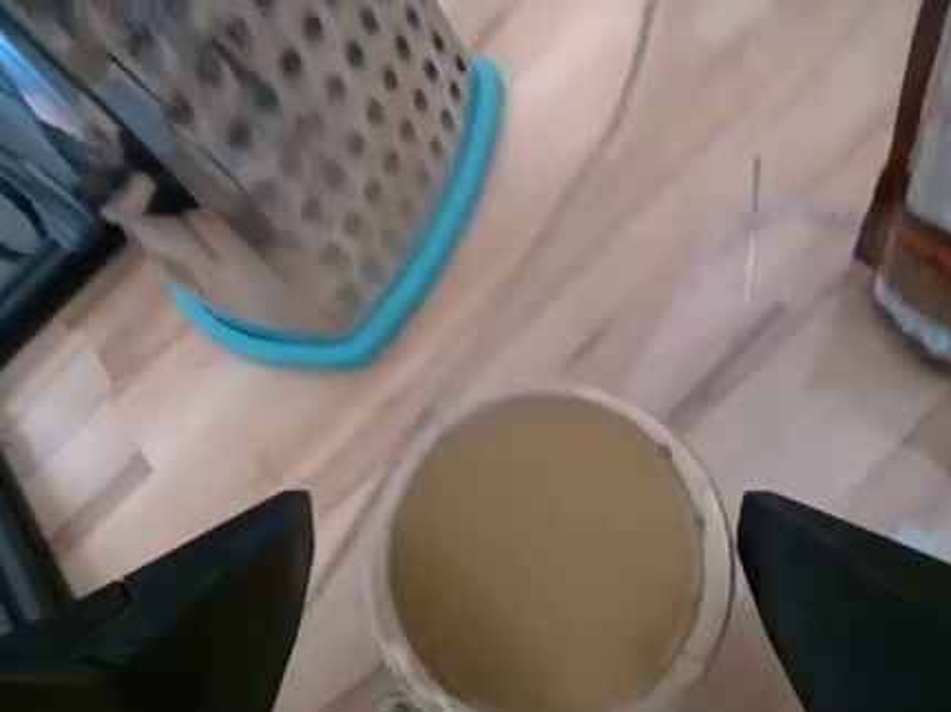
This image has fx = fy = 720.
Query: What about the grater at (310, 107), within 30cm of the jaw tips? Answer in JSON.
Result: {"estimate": true}
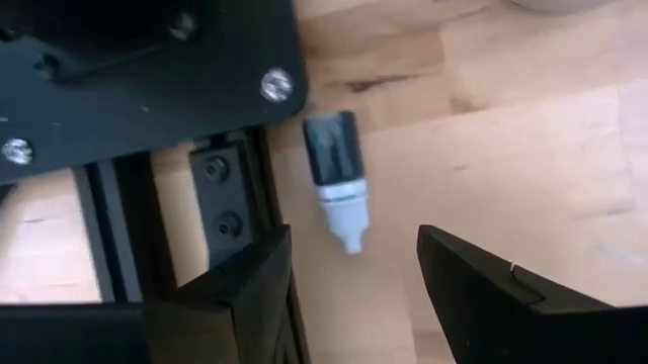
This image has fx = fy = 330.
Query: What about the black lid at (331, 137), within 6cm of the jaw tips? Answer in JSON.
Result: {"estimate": true}
